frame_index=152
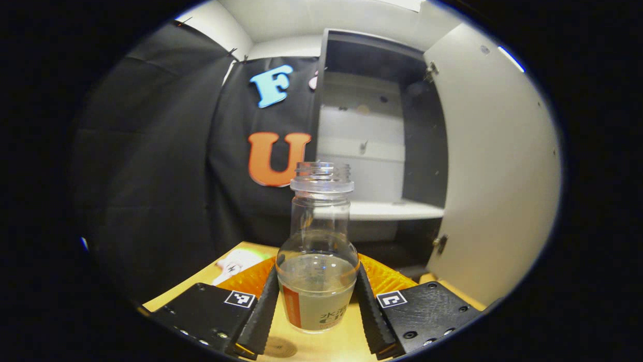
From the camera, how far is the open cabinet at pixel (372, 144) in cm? I'd estimate 56.7 cm.
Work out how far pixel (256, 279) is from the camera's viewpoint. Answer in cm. 9.1 cm from the camera.
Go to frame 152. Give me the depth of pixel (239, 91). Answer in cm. 73.5 cm.
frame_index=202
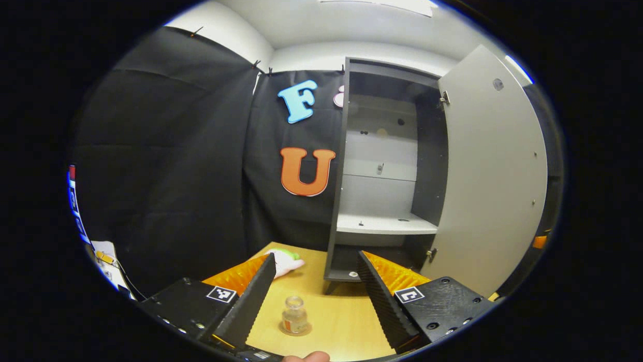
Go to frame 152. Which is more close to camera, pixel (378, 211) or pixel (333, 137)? I'd say pixel (378, 211).
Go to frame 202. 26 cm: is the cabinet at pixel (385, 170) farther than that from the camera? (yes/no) yes
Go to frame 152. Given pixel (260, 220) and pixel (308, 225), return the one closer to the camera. Pixel (308, 225), I think.
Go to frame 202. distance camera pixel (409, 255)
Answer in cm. Looks like 54.9 cm.
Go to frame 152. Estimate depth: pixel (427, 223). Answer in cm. About 39.0 cm.
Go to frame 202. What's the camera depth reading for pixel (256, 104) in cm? Somewhere near 89.7 cm.
